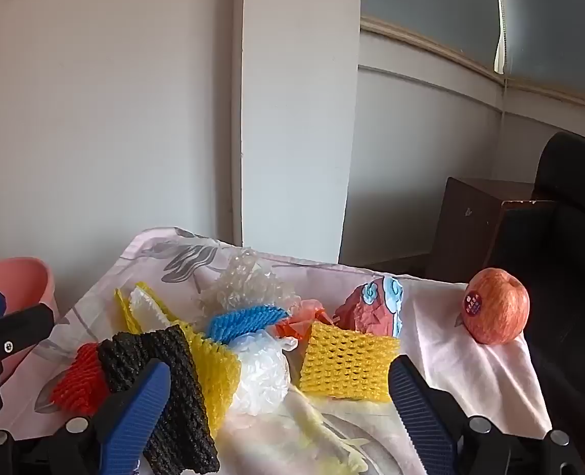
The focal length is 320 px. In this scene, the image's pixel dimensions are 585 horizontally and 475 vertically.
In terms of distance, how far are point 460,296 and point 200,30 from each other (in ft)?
2.365

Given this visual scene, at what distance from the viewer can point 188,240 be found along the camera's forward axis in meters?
0.433

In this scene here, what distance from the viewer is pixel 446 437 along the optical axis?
6.4cm

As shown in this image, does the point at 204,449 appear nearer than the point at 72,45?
Yes

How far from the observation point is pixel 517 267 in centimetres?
77.0

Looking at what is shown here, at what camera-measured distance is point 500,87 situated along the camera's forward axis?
3.621 feet

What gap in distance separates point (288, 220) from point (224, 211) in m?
0.173

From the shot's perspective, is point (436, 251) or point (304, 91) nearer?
point (304, 91)

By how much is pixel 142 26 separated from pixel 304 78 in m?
0.385

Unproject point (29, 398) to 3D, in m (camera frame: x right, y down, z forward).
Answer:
(-0.227, 0.130, 0.172)

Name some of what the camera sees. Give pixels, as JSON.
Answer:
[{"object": "black foam net", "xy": [175, 400]}, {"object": "yellow foam net", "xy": [347, 367]}]

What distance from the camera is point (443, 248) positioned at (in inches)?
31.00

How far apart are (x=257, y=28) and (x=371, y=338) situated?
23.81 inches

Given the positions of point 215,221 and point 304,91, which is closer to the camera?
point 304,91

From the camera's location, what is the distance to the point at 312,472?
0.550 ft

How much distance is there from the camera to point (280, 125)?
64.9 centimetres

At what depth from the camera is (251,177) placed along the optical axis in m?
0.674

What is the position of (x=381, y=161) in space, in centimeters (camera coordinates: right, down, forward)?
(32.1, -27.8, 108.8)
